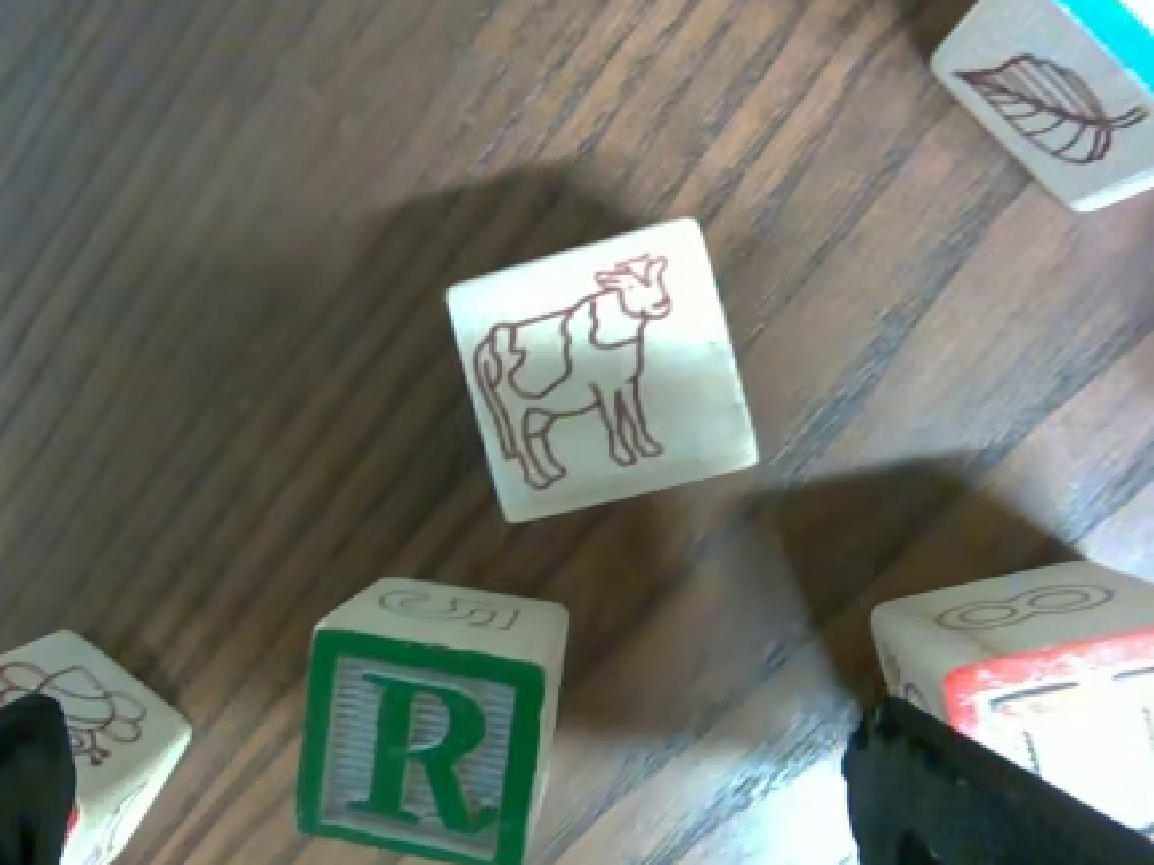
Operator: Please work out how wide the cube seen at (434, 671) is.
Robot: 3.0 cm
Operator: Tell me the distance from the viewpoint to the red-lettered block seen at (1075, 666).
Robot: 9.1 cm
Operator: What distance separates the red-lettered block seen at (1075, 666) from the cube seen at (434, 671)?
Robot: 7.0 cm
